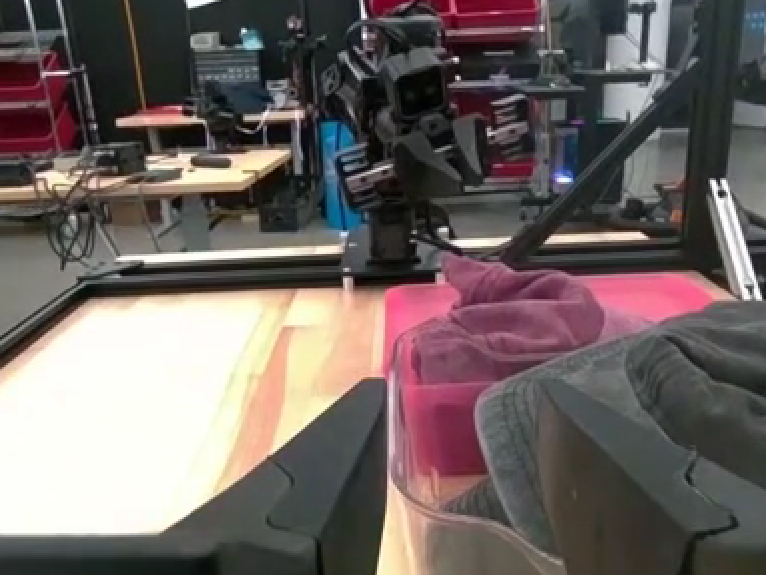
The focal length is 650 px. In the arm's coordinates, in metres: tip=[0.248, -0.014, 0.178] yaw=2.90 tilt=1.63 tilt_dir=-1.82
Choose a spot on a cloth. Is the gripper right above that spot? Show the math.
Cloth: pixel (705, 376)
Where the gripper would land: below the image
Gap right in the image ≈ 0.115 m
Gap up in the image ≈ 0.152 m
Image right, in the arm's axes = (cos(yaw), sin(yaw)) = (cos(2.90), sin(2.90)) = (-0.971, 0.239)
Image up, in the arm's axes = (-sin(yaw), cos(yaw)) = (-0.239, -0.971)
Move = gap right · image right + gap up · image up = 0.115 · (-0.971, 0.239) + 0.152 · (-0.239, -0.971) = (-0.148, -0.120) m
Target = tip + move = (0.248, -0.014) + (-0.148, -0.120) = (0.100, -0.134) m
Distance to move = √((-0.148)² + (-0.120)²) = 0.191 m
Lined up (within 0.02 m)? 0.191 ≥ 0.02, so no
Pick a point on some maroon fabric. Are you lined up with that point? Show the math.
Maroon fabric: pixel (527, 316)
Where the gripper would land: below the image
Gap right in the image ≈ 0.066 m
Gap up in the image ≈ 0.296 m
Image right, in the arm's axes = (cos(yaw), sin(yaw)) = (cos(2.90), sin(2.90)) = (-0.971, 0.239)
Image up, in the arm's axes = (-sin(yaw), cos(yaw)) = (-0.239, -0.971)
Move = gap right · image right + gap up · image up = 0.066 · (-0.971, 0.239) + 0.296 · (-0.239, -0.971) = (-0.135, -0.272) m
Target = tip + move = (0.248, -0.014) + (-0.135, -0.272) = (0.113, -0.286) m
Distance to move = √((-0.135)² + (-0.272)²) = 0.304 m
Lined up (within 0.02 m)? 0.304 ≥ 0.02, so no
